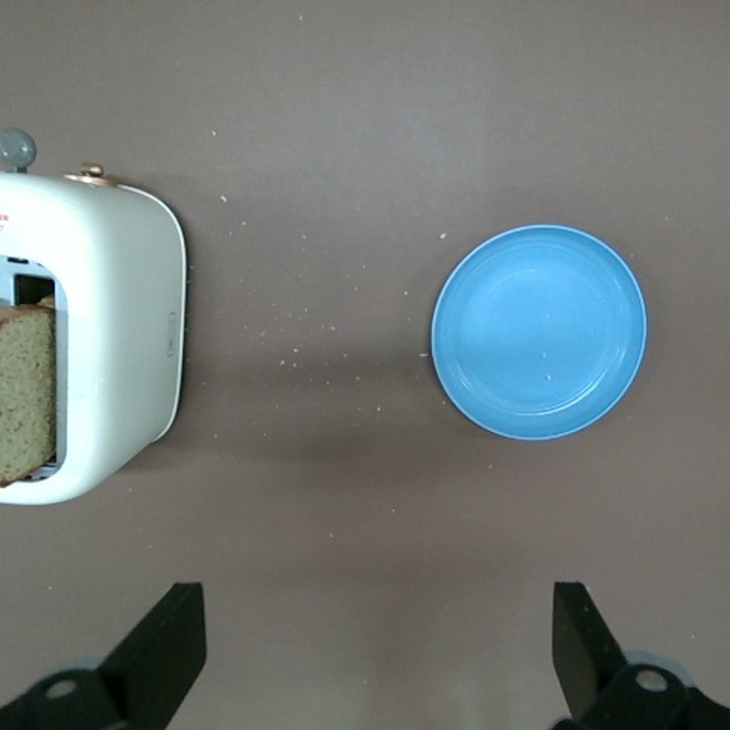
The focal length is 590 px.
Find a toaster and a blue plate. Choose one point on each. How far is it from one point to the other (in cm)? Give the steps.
Toaster: pixel (84, 239), depth ≈ 37.0 cm
Blue plate: pixel (540, 315), depth ≈ 55.1 cm
Offset in the image plane ≈ 32.7 cm
Depth offset = 55.1 - 37.0 = 18.1 cm
Distance = sqrt(offset in the image plane^2 + depth offset^2) = sqrt(32.7^2 + 18.1^2) = 37.4 cm
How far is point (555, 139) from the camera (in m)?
0.52
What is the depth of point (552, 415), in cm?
56.9
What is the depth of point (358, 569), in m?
0.61
